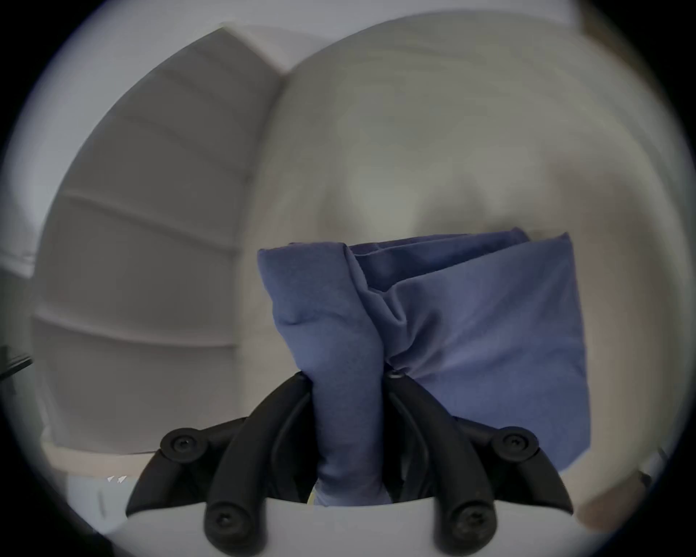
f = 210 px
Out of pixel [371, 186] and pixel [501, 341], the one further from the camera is pixel [371, 186].
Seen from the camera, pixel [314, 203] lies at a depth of 10.3 inches.
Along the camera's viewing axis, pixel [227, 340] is 10.1 inches out.
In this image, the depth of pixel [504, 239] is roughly 5.0 inches.
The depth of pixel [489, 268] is 4.9 inches.
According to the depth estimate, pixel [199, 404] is 7.6 inches from the camera.
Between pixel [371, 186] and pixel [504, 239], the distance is 5.8 inches.
